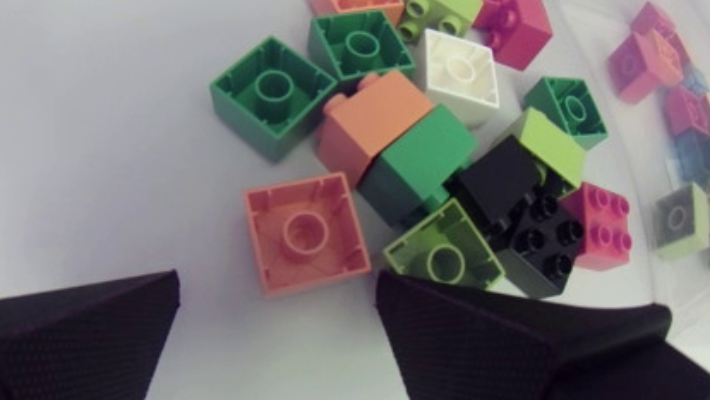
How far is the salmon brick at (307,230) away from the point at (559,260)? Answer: around 9.5 centimeters
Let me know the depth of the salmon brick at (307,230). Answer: around 12.0 centimeters
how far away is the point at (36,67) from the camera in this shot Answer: around 12.9 centimeters
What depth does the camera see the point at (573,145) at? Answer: around 13.7 centimeters
